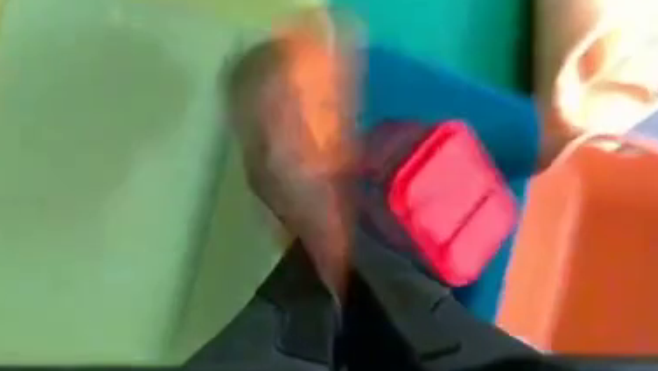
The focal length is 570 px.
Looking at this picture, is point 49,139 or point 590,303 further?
point 590,303

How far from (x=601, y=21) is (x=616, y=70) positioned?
0.145 ft

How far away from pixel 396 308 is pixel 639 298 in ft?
1.185

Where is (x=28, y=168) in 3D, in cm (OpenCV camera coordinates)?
(-12.9, -0.7, 23.3)

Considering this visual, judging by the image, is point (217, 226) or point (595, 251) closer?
point (217, 226)

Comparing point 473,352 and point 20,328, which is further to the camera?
point 20,328

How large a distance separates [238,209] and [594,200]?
0.258 meters

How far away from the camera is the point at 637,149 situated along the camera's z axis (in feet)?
1.117

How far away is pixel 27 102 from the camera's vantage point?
22.8 cm

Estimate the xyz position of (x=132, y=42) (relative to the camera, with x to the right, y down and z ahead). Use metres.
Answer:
(-0.089, -0.065, 0.247)

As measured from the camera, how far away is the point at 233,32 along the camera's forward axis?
26.8 centimetres

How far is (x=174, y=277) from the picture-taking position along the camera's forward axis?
0.275 meters

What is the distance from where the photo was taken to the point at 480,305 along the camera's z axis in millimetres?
288

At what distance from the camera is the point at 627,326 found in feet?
1.251

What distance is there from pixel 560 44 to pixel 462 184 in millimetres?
155

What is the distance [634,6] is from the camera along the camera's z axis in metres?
0.339

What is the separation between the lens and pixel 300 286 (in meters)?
0.078

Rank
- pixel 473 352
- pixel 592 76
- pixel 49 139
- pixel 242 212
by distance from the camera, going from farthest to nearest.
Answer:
pixel 592 76 > pixel 242 212 > pixel 49 139 > pixel 473 352

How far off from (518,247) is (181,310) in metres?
0.231

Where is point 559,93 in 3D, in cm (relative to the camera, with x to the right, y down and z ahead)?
(14.0, -5.7, 35.7)

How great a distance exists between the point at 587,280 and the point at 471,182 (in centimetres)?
20.0

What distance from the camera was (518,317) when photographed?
403mm

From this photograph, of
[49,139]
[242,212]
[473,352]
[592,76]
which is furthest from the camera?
[592,76]
